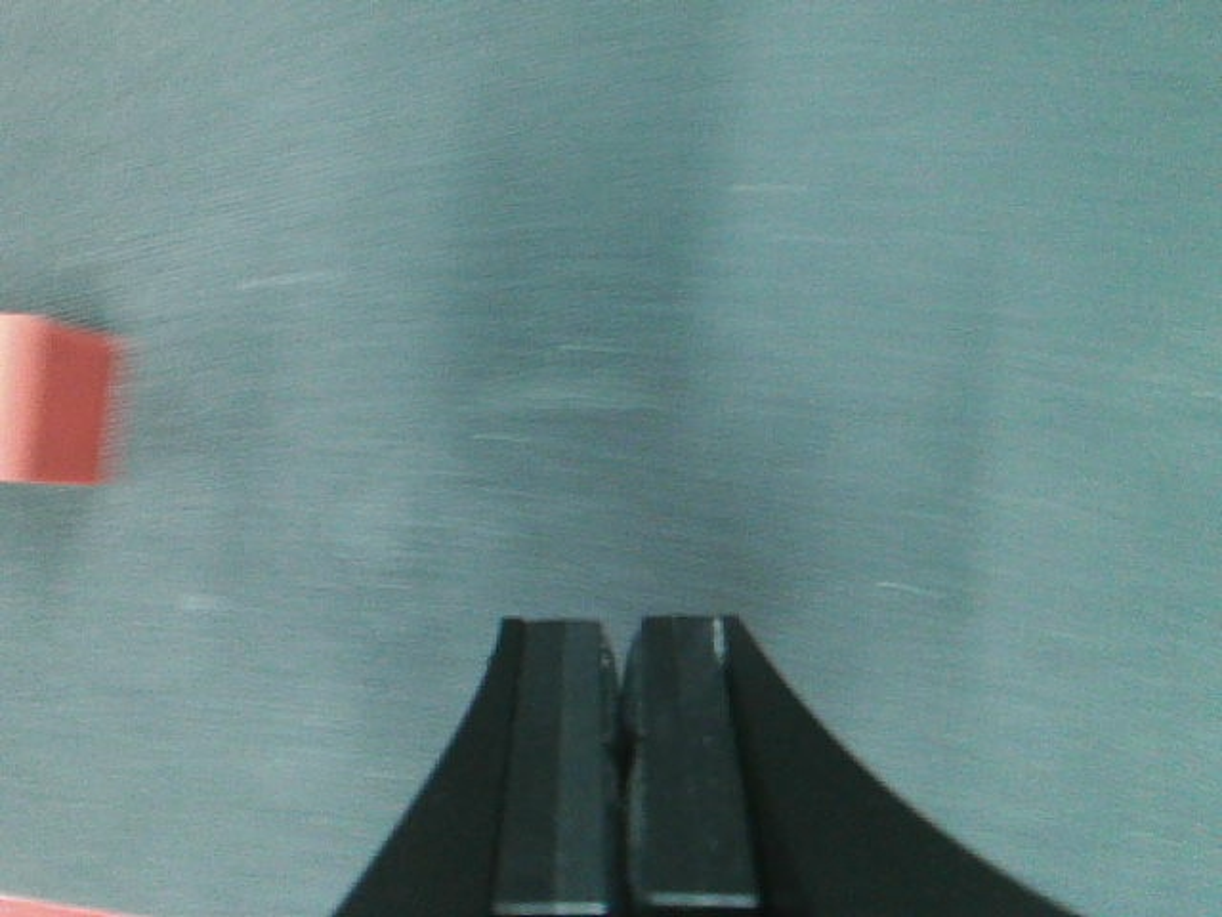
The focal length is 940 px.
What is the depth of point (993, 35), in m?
0.221
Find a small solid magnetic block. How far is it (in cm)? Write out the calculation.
Location: (58, 367)
Edges: (60, 323), (60, 482)
Apparent span = 482 - 323 = 159 px
Real span ≈ 3.5 cm
Depth = focal length × real span / apparent span = 940 × 3.5 / 159 = 20.7 cm
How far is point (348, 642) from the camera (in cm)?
22.0
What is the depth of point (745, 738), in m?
0.087
